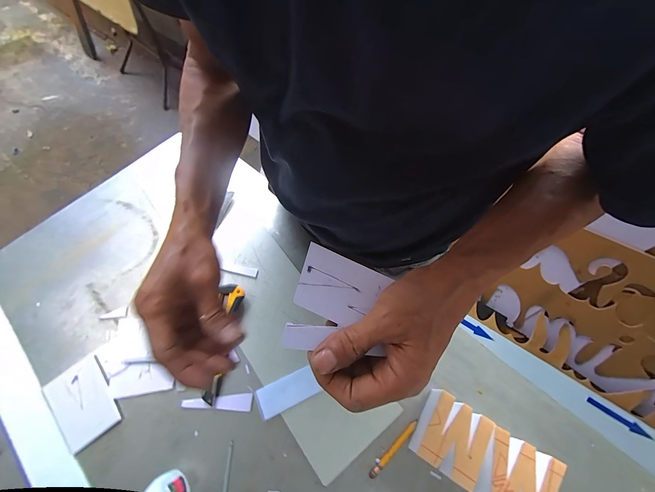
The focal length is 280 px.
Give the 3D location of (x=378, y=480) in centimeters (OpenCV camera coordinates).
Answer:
(6.5, 29.8, 36.2)

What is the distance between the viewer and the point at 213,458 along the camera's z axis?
1.215 ft

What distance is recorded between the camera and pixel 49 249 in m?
0.488

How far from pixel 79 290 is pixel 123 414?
209 mm

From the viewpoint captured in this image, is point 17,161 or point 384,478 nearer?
point 384,478

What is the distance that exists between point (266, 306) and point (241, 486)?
227 mm

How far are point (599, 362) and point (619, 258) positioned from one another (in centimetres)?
44.9

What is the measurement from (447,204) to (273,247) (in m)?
0.301

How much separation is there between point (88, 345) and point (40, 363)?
64 mm

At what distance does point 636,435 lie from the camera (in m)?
1.050

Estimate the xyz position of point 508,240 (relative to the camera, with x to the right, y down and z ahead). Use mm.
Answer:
(143, -4, 225)

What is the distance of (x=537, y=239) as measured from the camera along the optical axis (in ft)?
0.740

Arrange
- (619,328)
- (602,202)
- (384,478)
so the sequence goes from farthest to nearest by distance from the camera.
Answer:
1. (619,328)
2. (384,478)
3. (602,202)

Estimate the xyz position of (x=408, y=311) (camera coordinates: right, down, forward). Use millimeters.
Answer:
(54, 44, 190)

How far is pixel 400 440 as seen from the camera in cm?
37.7

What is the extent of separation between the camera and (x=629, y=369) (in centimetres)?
98.6

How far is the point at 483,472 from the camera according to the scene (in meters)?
0.336

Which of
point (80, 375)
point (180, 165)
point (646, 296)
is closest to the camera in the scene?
point (180, 165)

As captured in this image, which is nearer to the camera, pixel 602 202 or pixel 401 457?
pixel 602 202

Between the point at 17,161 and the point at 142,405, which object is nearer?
the point at 142,405

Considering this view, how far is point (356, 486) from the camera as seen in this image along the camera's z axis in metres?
0.361

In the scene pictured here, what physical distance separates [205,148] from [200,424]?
35.9 cm

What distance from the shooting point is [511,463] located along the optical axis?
13.32 inches
